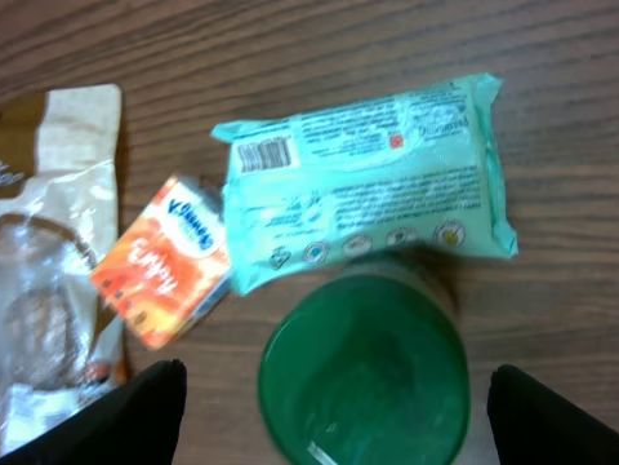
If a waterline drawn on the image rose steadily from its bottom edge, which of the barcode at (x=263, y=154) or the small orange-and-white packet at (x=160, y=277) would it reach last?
The barcode.
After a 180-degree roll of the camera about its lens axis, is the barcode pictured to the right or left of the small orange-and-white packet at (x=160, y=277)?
Left.
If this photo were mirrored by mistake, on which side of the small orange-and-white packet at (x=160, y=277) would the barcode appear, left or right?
Left.
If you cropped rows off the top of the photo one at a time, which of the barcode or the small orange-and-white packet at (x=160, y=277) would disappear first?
The barcode.
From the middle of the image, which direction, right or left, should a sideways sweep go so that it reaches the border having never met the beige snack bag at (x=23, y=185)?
Right.
